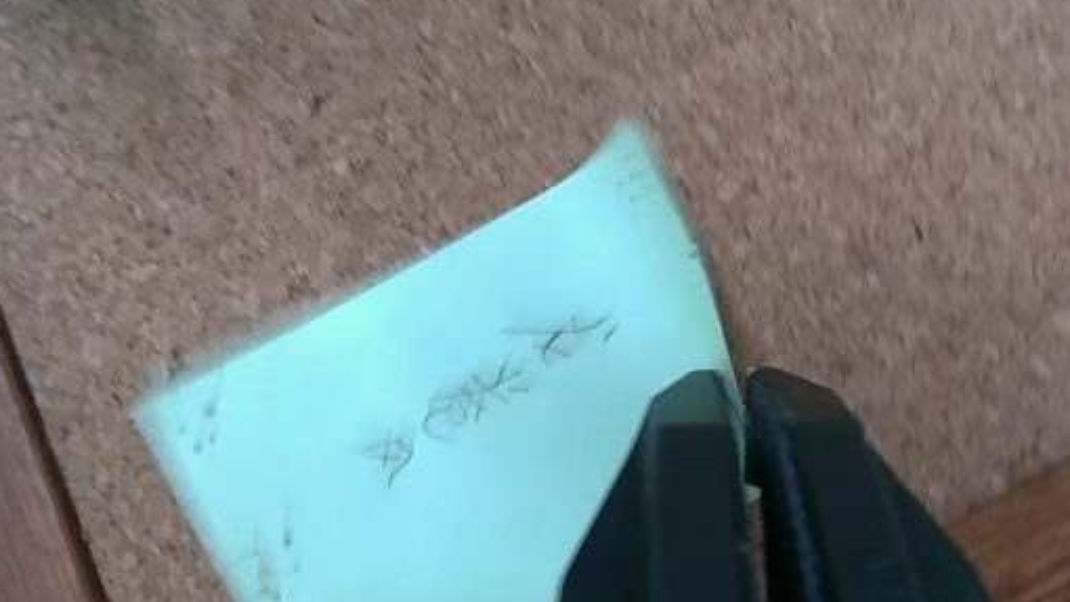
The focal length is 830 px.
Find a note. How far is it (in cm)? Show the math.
Pixel: (391, 473)
Edge pixels: (233, 596), (719, 317)
Size in pixels = √((719 - 233)² + (596 - 317)²) = 560 px
True size ≈ 7.1 cm
Depth = focal length · true size / size in pixels = 830 · 7.1 / 560 = 10.5 cm
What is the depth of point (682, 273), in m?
0.113
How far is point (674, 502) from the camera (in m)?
0.070
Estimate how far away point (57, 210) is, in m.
0.113
